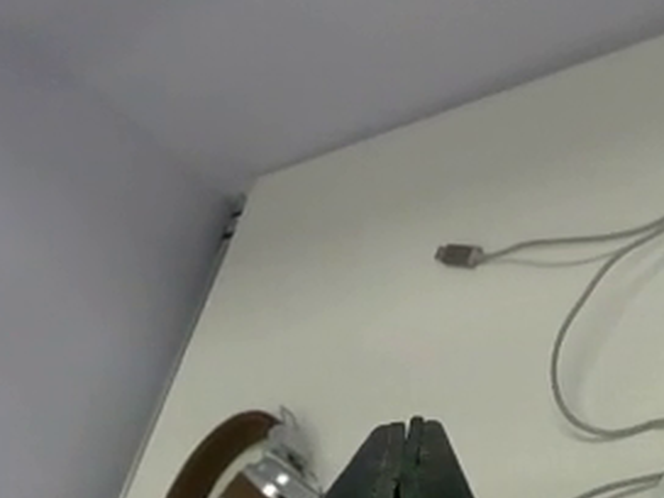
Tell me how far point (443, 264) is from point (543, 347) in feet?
0.49

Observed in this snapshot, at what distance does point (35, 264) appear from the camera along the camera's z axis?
98.5 cm

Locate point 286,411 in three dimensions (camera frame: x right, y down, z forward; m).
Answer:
(-0.036, 0.134, 0.796)

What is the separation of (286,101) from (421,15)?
0.659ft

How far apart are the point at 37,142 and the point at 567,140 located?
54.5 centimetres

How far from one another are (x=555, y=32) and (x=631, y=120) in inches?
4.91

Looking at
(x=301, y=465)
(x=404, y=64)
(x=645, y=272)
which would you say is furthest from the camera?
(x=404, y=64)

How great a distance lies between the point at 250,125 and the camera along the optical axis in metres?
1.04

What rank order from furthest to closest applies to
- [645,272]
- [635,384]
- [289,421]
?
[289,421]
[645,272]
[635,384]

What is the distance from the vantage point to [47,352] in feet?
3.19

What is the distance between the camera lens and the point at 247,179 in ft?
3.68

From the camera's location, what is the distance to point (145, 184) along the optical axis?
3.571ft

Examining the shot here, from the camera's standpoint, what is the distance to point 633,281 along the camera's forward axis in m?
0.62

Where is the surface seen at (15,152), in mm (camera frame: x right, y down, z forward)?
(-308, -93, 998)

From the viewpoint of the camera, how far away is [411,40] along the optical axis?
863 millimetres

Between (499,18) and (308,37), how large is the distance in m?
0.18

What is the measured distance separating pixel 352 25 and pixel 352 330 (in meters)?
0.27

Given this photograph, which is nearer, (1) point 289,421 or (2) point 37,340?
(1) point 289,421

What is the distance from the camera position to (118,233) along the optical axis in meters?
1.05

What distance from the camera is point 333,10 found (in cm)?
86.3

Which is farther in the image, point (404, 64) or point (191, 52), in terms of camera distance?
point (191, 52)

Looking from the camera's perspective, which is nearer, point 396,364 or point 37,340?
point 396,364

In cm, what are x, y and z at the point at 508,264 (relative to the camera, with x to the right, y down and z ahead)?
(13.4, 1.2, 72.2)
